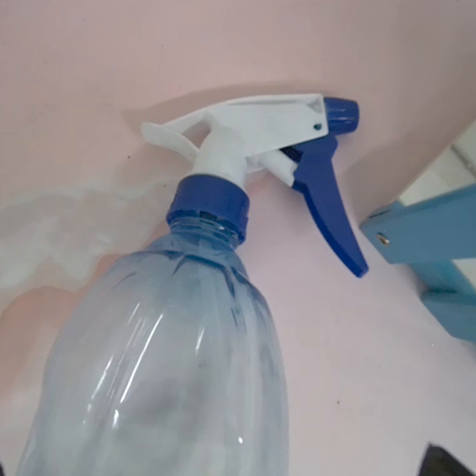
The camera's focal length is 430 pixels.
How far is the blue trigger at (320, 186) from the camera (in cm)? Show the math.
Actual size ≈ 4.7 cm
Opposite edges: (308, 141), (341, 260)
Apparent size = √((341 − 308)² + (260 − 141)²) = 123 px
Distance from the camera = focal length × actual size ÷ apparent size = 430 × 4.7 ÷ 123 = 16.4 cm
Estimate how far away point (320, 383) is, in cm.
18.3
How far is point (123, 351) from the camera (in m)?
0.110
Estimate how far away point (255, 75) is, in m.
0.195
